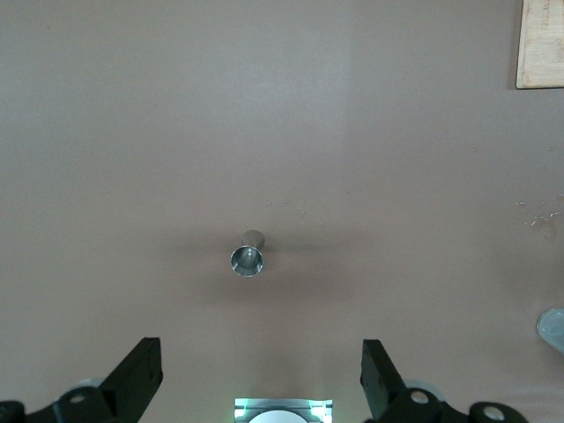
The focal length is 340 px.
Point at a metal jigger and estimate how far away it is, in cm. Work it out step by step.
Position in the image: (248, 262)
Edge pixels: (233, 252), (261, 254)
Apparent span = √((261 − 233)² + (254 − 252)²) = 28 px
True span ≈ 4.3 cm
Depth = focal length × true span ÷ apparent span = 340 × 4.3 ÷ 28 = 52.2 cm
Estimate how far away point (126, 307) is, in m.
0.63
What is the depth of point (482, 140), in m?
0.58
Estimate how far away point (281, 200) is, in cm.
59.8
